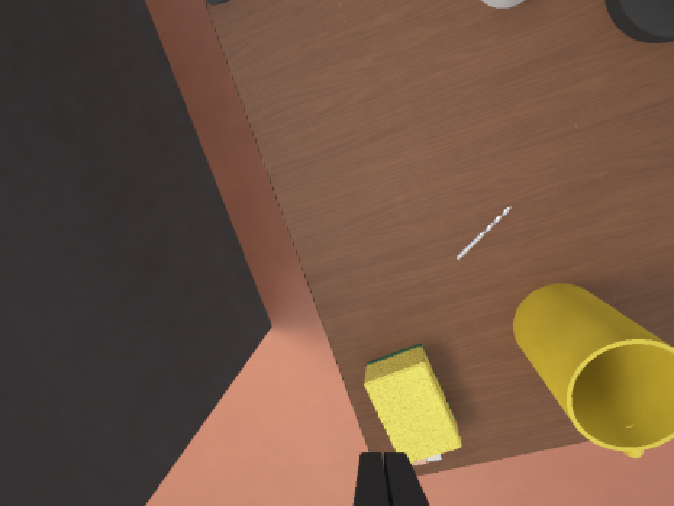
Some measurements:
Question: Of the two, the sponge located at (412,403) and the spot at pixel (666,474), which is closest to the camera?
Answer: sponge located at (412,403)

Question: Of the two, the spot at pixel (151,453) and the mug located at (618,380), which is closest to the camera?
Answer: mug located at (618,380)

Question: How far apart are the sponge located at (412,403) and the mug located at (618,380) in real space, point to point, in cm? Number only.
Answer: 16.8

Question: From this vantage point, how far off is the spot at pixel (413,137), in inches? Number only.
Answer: 13.1

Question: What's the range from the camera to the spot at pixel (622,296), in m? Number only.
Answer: 0.342

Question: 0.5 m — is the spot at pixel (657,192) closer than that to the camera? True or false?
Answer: True

